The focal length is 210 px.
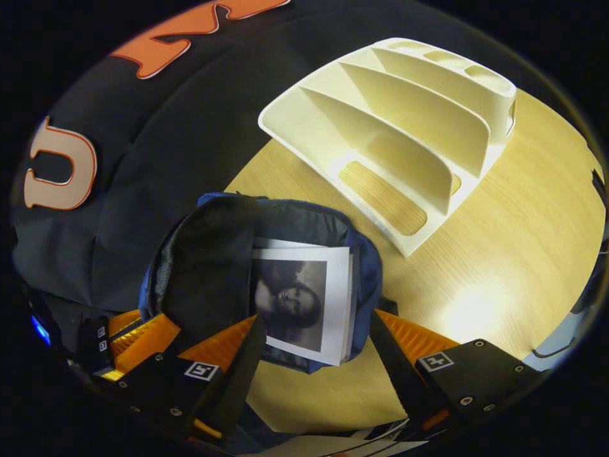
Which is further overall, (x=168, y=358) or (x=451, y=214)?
(x=451, y=214)

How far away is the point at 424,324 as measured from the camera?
0.215 meters

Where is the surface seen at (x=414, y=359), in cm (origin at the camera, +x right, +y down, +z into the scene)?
(5.4, 7.2, 6.8)

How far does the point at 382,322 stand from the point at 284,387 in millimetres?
351

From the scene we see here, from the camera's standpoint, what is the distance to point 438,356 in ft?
0.201

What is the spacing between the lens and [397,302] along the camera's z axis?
0.812 feet

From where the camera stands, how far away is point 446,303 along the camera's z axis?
0.677ft

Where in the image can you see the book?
(300,301)

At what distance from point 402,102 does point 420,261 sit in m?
0.265

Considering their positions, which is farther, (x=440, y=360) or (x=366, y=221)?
(x=366, y=221)

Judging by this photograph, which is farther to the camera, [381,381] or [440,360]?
[381,381]

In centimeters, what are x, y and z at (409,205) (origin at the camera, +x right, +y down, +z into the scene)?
(15.6, -4.0, 27.4)

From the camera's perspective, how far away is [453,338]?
0.182m

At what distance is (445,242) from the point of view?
23.3cm

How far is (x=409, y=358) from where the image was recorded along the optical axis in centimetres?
7.1

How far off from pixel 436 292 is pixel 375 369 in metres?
0.159

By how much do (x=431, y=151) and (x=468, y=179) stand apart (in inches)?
6.22

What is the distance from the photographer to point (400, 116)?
256 mm
